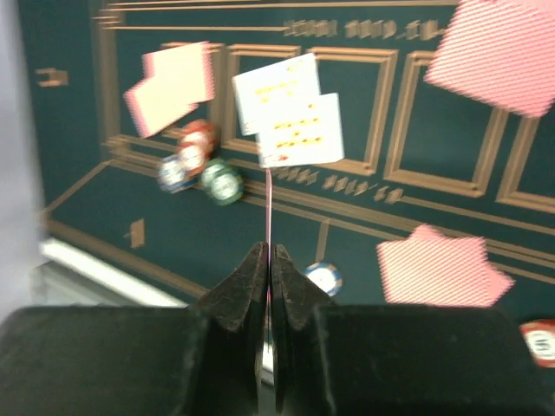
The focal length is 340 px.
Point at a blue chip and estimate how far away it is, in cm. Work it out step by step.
Pixel: (323, 275)
Edges: (312, 264), (340, 288)
Size in the image = √((340 - 312)² + (288 - 264)²) = 37 px
Actual size ≈ 3.8 cm
Distance = focal length · actual size / size in the image = 340 · 3.8 / 37 = 34.9 cm
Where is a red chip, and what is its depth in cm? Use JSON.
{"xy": [538, 333], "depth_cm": 27.4}
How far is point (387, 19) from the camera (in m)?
0.28
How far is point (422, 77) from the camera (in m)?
0.28
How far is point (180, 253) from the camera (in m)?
0.48
